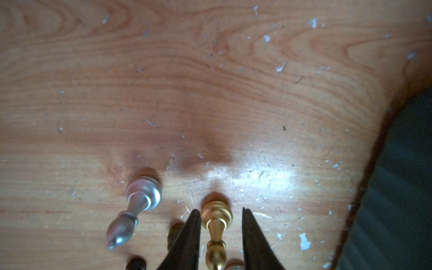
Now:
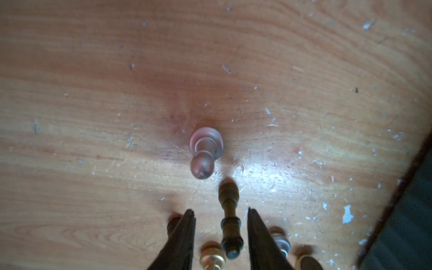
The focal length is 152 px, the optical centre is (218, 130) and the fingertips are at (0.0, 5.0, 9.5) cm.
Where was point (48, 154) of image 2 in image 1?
[1, 214]
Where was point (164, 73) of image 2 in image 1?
[92, 132]
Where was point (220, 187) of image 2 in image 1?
[170, 228]
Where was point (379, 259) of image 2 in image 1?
out of view
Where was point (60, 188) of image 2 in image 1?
[18, 242]
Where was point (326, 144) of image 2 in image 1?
[266, 179]
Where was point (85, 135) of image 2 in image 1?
[30, 194]
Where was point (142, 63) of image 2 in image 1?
[69, 126]
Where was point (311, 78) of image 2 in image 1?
[235, 122]
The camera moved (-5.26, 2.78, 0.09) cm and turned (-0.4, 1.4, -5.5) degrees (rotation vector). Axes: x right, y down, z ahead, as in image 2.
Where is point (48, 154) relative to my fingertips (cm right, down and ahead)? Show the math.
Match in image 1: (1, 214)
Lens distortion: small
Without the rotation = (1, 214) rotated by (0.4, -1.4, 5.5) degrees = (-17, 194)
Parallax in x = -17 - 48 = -65 px
Pixels from centre = -17 - 218 = -235 px
Depth = (focal length * move right - pixels from centre * move ahead) / parallax = (152 * (-5.26) - (-235) * 0.09) / (-65) = (-799.52 - (-21.15)) / (-65) = -778.37 / (-65) = 12.0 cm
Right of the camera: about -13.6 cm
Down from the camera: about 1.8 cm
Offset = (right, down, depth) - fingertips = (-13.6, 1.8, 12.0) - (0.0, 5.0, 9.5) = (-13.6, -3.2, 2.5) cm
Between the fingers? no
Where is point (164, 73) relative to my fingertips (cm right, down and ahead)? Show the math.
Match in image 1: (92, 132)
Lens distortion: small
Without the rotation = (92, 132) rotated by (0.4, -1.4, 5.5) degrees = (86, 118)
Parallax in x = 86 - 164 = -78 px
Pixels from centre = 86 - 218 = -132 px
Depth = (focal length * move right - pixels from centre * move ahead) / parallax = (152 * (-5.26) - (-132) * 0.09) / (-78) = (-799.52 - (-11.88)) / (-78) = -787.64 / (-78) = 10.1 cm
Right of the camera: about -3.6 cm
Down from the camera: about -3.6 cm
Offset = (right, down, depth) - fingertips = (-3.6, -3.6, 10.1) - (0.0, 5.0, 9.5) = (-3.6, -8.6, 0.6) cm
Between the fingers? no
